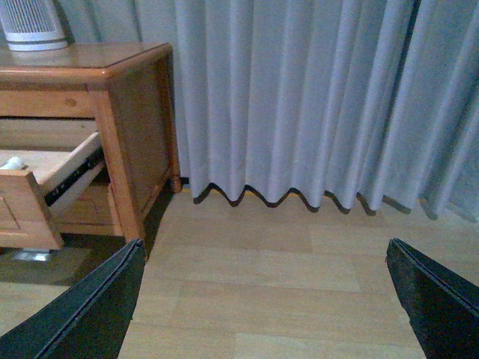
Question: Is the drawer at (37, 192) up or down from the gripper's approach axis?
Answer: down

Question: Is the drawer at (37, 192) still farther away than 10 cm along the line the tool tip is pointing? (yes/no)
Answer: yes

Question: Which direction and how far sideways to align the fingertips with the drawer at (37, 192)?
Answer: 28.9 cm left

